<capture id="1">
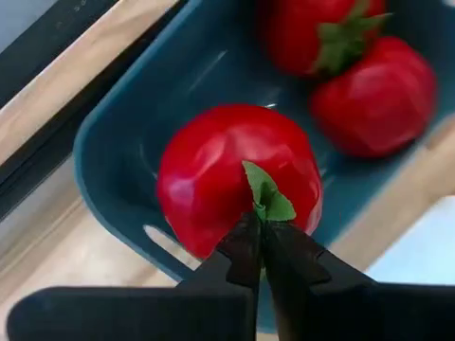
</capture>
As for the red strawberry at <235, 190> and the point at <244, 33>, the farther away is the point at <244, 33>.
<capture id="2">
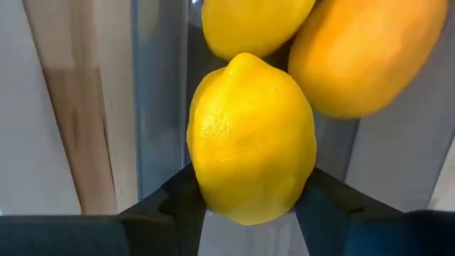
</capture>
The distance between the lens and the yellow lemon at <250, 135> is 7.4 centimetres.
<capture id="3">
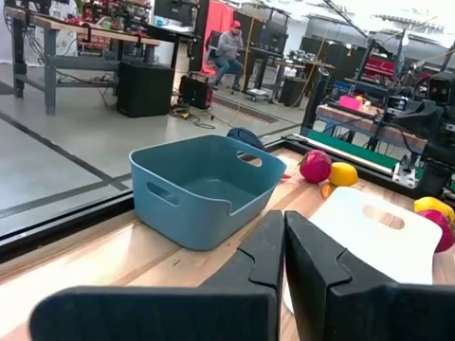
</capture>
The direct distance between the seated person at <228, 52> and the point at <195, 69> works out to 54.2 centimetres.
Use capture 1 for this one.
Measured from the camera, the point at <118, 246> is 20.9 centimetres away.
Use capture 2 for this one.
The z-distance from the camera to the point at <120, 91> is 14.1 centimetres.
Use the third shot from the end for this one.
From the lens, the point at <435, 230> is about 21.6 centimetres away.
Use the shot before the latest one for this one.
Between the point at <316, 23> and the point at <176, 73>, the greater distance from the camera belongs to the point at <176, 73>.
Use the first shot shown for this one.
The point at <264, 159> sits 10.4 centimetres from the camera.
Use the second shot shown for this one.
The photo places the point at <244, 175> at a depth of 7.8 centimetres.
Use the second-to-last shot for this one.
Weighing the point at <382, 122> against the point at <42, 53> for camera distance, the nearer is the point at <42, 53>.
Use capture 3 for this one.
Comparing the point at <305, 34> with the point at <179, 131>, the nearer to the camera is the point at <179, 131>.
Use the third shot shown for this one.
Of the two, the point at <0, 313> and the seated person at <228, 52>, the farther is the seated person at <228, 52>.
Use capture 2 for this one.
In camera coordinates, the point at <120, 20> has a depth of 12.9 centimetres.
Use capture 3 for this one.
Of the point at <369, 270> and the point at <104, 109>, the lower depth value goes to the point at <369, 270>.
